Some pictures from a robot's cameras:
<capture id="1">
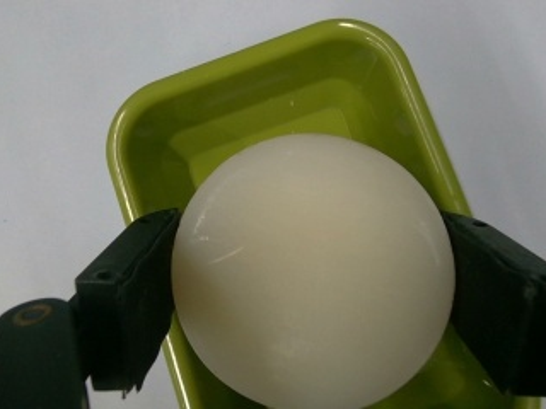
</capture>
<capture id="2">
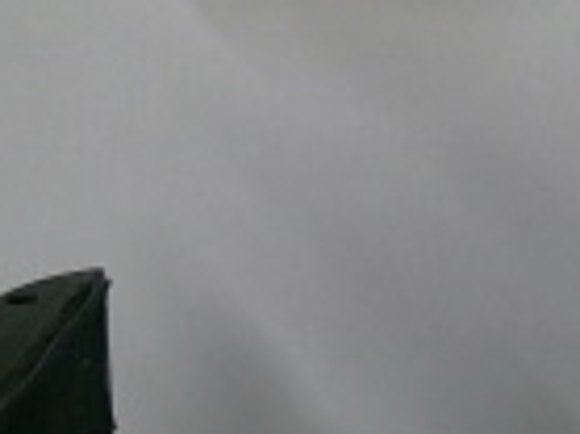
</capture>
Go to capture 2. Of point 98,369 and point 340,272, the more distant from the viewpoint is point 340,272.
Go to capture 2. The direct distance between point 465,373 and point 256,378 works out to 30 mm.
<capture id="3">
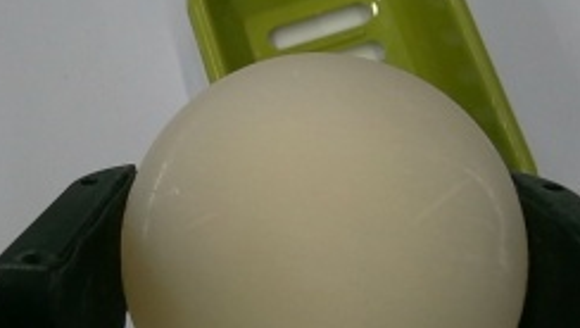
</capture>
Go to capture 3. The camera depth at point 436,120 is 80 mm.
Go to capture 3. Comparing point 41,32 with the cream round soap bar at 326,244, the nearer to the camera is the cream round soap bar at 326,244.
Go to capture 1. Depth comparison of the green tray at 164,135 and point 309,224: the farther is the green tray at 164,135.
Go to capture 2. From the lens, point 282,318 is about 135 mm away.
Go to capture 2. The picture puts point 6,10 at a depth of 167 mm.
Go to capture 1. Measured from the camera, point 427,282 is 77 mm away.
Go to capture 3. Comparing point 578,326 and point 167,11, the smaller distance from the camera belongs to point 578,326.
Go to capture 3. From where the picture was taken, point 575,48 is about 215 mm away.
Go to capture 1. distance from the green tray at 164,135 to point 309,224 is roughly 68 mm
